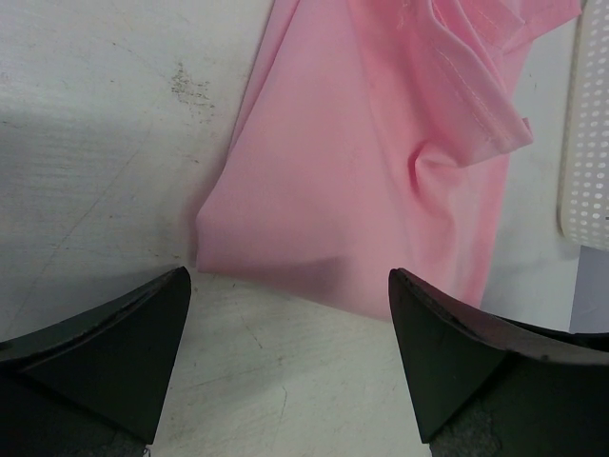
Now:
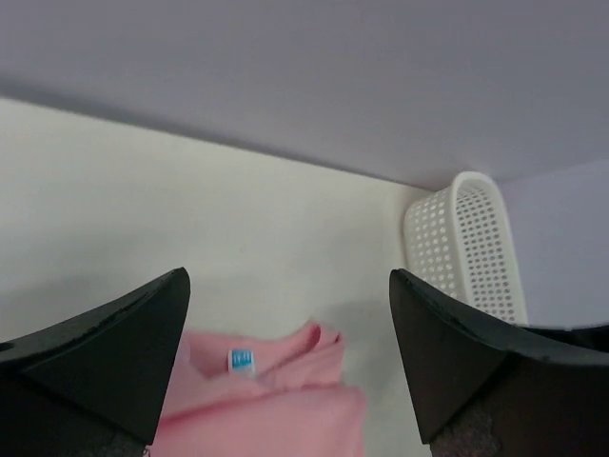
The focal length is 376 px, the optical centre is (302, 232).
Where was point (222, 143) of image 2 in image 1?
out of view
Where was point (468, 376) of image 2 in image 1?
on the gripper
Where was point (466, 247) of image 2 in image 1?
out of view
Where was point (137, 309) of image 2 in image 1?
on the gripper
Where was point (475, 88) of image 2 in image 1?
out of view
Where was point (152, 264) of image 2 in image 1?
out of view
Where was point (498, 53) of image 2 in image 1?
out of view
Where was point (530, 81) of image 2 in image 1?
out of view
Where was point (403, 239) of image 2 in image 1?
[576, 34]
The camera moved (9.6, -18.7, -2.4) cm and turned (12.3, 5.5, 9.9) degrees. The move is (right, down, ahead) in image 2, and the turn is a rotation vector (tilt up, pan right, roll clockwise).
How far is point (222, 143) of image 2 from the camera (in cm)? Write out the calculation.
Match in image 1: out of view, so can't triangulate
Depth ≈ 33.3 cm
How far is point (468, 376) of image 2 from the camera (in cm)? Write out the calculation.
Match in image 1: it moves with the camera, so can't triangulate
Depth ≈ 7.9 cm
